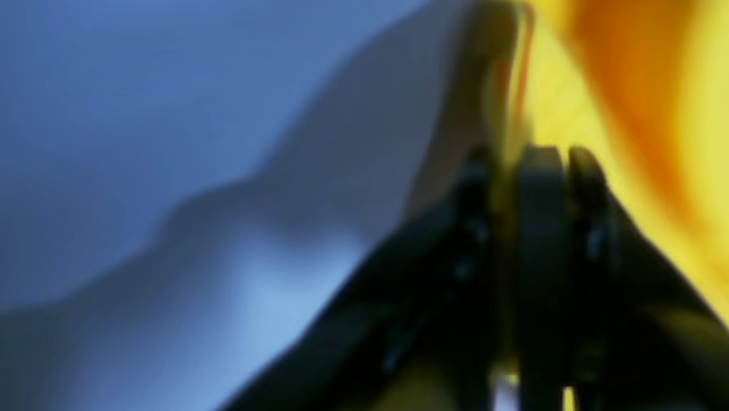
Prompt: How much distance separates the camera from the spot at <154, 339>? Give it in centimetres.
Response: 12.7 centimetres

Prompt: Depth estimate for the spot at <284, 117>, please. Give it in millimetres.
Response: 140 millimetres

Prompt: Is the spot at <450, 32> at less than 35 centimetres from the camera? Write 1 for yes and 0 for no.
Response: 1

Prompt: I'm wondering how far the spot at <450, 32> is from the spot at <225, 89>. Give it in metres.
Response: 0.052 metres

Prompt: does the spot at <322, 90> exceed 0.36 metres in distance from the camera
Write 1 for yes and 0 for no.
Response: 0

